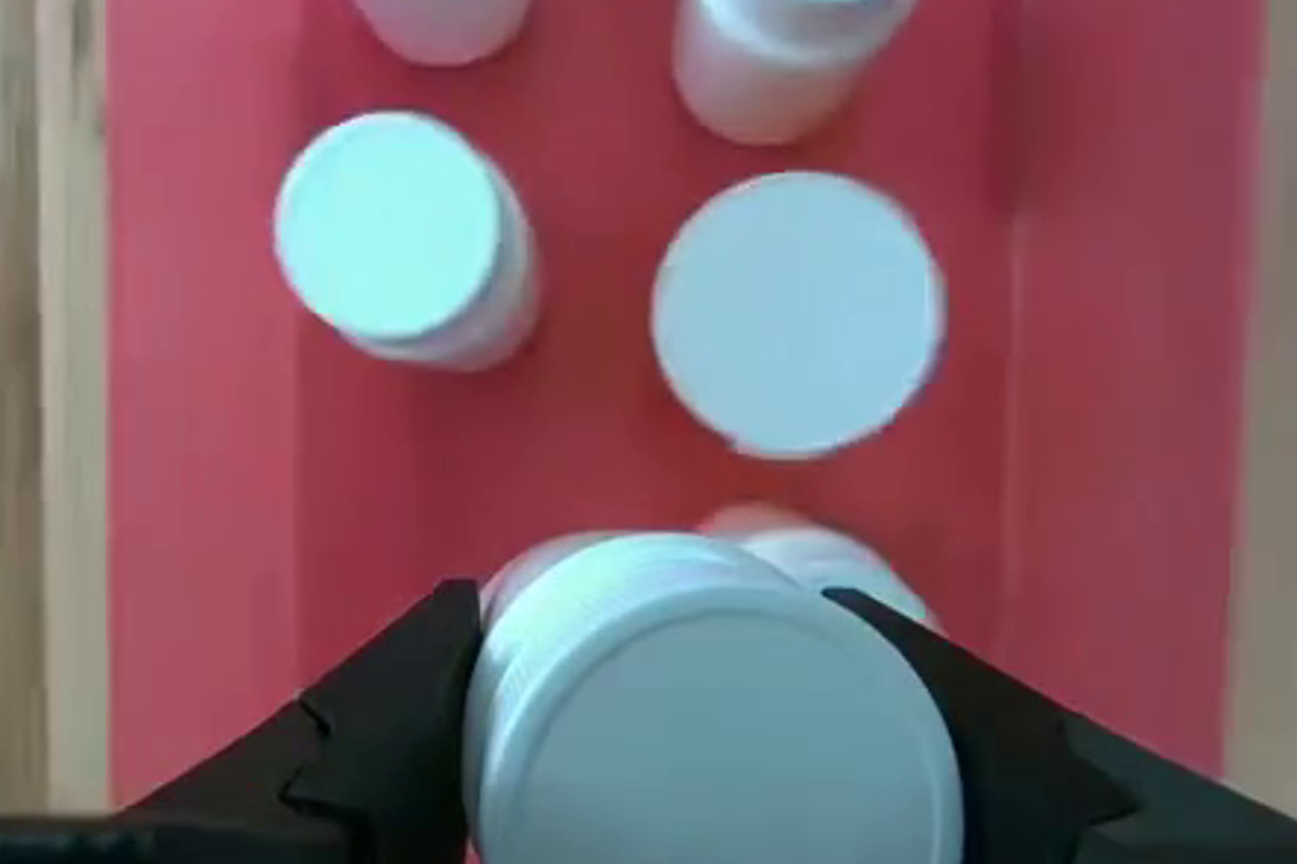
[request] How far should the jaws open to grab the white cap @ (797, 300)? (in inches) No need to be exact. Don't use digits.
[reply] two inches
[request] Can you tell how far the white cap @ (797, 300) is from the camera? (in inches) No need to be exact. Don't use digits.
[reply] six inches
